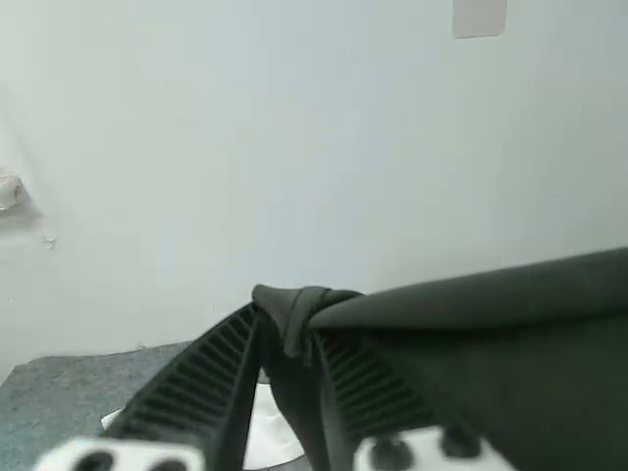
How far from the camera would you say point (353, 31) is?
A. 19 inches B. 11 inches
A
Point (131, 302) is how far from the camera?
A. 25 inches B. 18 inches
A
So how far away from us is point (111, 205) in this picture?
A. 71 inches B. 48 inches C. 33 inches D. 22 inches
D
10 inches — is point (278, 26) closer than that to the camera?
A. Yes B. No
B
How far does point (535, 217) lie from the point of view of this shot?
A. 37 inches B. 63 inches C. 105 inches D. 22 inches
D
How far into the scene is point (160, 296), counting from the camera?
A. 11 inches B. 54 inches C. 117 inches D. 24 inches
D
How far does point (183, 239) lie from the point of view of this shot?
A. 23 inches B. 16 inches
A
distance from point (183, 239) to point (353, 31)?
A. 4 inches B. 7 inches C. 25 inches D. 13 inches
D
